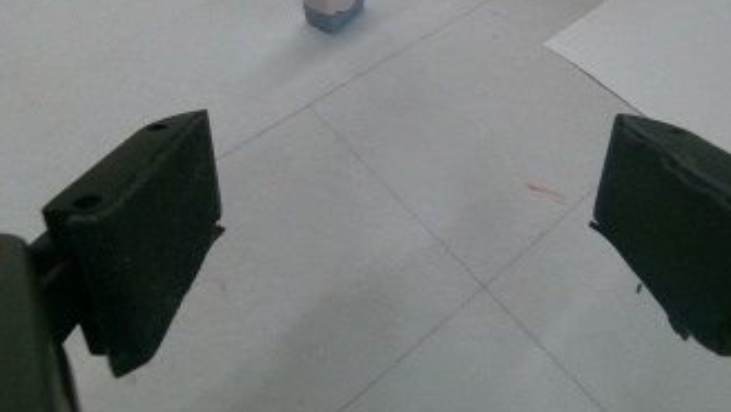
What's the camera depth reading for the point at (569, 81)? Report lengths in m. Answer in a sentence. -> The camera is 0.183m from the point at (569, 81).
Who's closer to the camera, the point at (395, 339) or the point at (34, 30)? Tell me briefly. -> Closer: the point at (395, 339)
How far away does the point at (79, 7) sit from the point where this was shot? Report lengths in m. Answer in a sentence. -> That's 0.210m.
If I'm looking through this camera, how far away is the point at (393, 321)? Report lengths in m. Tell me briefly. -> 0.139m, roughly.
Quick one: the point at (727, 252) or the point at (301, 70), which is farther out from the camera? Tell me briefly. -> The point at (301, 70).
Length of the straight line joining the point at (393, 321) and the point at (395, 339)? Report lengths in m. Answer in a sentence. -> I'd say 0.005m.
Now find how far the point at (34, 30) is from the point at (301, 70). Report lengths in m. Tell me briefly. -> Just about 0.119m.
